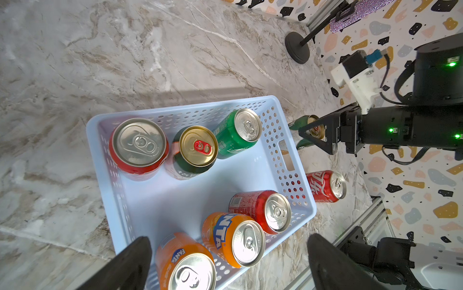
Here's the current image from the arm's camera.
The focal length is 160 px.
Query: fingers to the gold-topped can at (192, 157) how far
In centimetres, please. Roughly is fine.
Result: It's 13cm.
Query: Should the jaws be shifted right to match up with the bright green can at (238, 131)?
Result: yes
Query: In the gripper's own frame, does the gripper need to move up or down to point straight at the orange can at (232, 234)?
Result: Move down.
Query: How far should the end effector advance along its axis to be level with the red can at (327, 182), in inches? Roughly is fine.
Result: 8in more.
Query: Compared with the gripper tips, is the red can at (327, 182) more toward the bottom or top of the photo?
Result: The red can at (327, 182) is nearer the top of the photo than the gripper tips.
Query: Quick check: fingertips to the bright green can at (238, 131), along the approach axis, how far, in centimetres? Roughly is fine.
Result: Roughly 18cm ahead of the tips.
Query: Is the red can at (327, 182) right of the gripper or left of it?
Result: It's right for the red can at (327, 182).
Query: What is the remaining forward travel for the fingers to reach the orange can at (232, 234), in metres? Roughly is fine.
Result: Approximately 0.08m.
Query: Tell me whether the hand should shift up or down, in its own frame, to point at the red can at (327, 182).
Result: The gripper should go down.
